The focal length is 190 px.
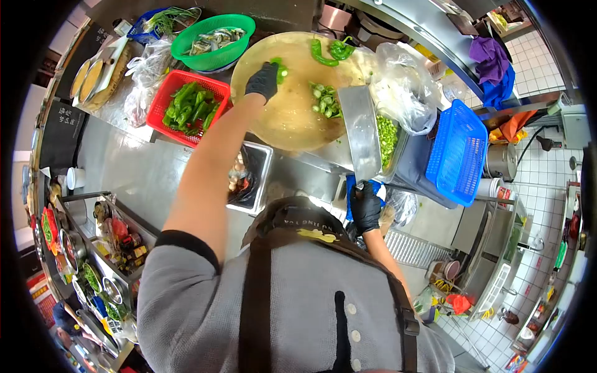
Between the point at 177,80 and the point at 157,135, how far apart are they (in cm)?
23.4

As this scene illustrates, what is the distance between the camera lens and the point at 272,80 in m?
0.42

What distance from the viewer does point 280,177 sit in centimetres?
143.5

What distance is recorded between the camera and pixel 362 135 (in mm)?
413

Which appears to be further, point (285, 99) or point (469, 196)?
point (469, 196)

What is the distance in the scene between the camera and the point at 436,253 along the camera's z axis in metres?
1.90

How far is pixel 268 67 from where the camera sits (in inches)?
16.24

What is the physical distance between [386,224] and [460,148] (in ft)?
2.84

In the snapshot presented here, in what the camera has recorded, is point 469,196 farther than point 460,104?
Yes

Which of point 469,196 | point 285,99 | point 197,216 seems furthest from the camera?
point 469,196

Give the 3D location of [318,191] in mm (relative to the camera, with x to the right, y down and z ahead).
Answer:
(117, 4, 1523)

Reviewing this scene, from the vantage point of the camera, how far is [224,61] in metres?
0.52

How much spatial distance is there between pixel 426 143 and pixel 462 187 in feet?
1.00

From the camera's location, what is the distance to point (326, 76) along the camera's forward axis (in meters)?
0.54

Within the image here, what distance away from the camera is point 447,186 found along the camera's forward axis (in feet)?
2.37

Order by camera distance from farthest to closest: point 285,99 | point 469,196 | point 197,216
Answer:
point 469,196, point 285,99, point 197,216

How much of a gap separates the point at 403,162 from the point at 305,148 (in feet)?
1.34

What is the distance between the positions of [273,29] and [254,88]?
1.495ft

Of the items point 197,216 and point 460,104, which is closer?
point 197,216

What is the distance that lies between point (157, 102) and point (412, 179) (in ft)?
3.49

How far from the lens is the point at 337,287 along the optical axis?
18.9 centimetres

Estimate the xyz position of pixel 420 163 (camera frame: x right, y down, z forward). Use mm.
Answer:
(503, -120, 715)

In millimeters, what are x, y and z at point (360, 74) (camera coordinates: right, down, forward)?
(196, -406, 560)
